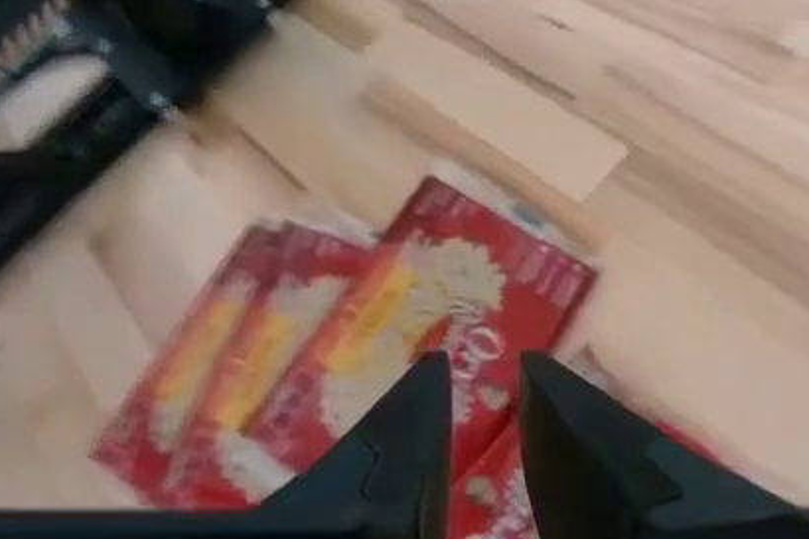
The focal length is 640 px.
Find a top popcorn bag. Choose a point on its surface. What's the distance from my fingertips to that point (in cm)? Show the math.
Where the fingertips would meet: at (494, 373), depth ≈ 10.9 cm
Top popcorn bag: at (470, 287), depth ≈ 31.6 cm
Ahead = object depth - fingertip depth = 31.6 - 10.9 = 20.7 cm
Right of the fingertips ≈ 0.8 cm
Down from the fingertips ≈ -0.7 cm
Distance = sqrt(ahead^2 + right^2 + down^2) = sqrt(20.7^2 + 0.8^2 + (-0.7)^2) = 20.7 cm
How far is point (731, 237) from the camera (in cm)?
30.9
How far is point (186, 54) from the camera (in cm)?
48.3
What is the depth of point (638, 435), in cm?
7.3
